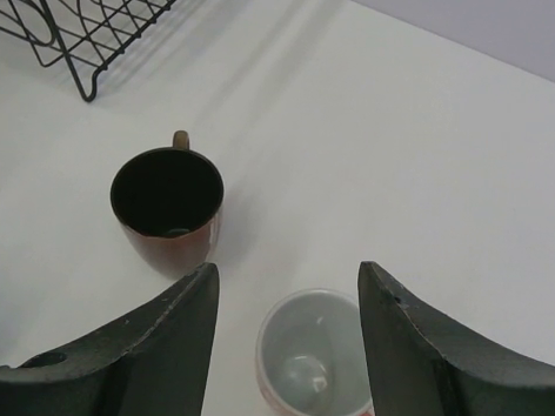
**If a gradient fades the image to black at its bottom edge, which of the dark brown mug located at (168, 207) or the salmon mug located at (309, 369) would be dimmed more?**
the salmon mug

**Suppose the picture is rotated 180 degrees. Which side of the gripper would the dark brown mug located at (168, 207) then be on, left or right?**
right

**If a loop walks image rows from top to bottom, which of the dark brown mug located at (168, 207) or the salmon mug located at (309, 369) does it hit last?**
the salmon mug

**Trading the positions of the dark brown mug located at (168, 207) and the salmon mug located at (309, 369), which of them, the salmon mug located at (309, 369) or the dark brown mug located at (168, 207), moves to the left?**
the salmon mug

